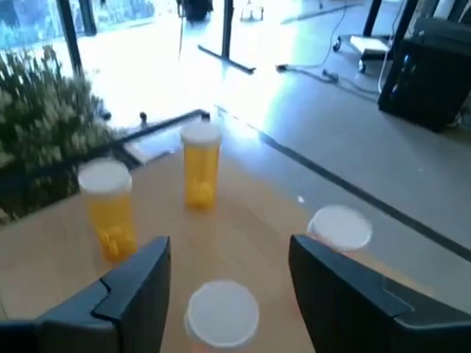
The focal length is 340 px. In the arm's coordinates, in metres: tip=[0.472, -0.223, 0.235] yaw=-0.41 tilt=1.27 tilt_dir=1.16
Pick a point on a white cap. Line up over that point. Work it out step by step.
White cap: at (223, 311)
Where the gripper would land: (230, 304)
Gap right in the image ≈ -0.003 m
Gap up in the image ≈ -0.003 m
Image right, in the arm's axes = (cos(yaw), sin(yaw)) = (cos(-0.41), sin(-0.41)) = (0.917, -0.399)
Image up, in the arm's axes = (-sin(yaw), cos(yaw)) = (0.399, 0.917)
Move = gap right × image right + gap up × image up = -0.003 × (0.917, -0.399) + (-0.003) × (0.399, 0.917) = (-0.004, -0.002) m
Target = tip + move = (0.472, -0.223) + (-0.004, -0.002) = (0.468, -0.225) m
Distance to move = √((-0.004)² + (-0.002)²) = 0.004 m
Lined up before moving (within 0.02 m)? 0.004 < 0.02, so yes
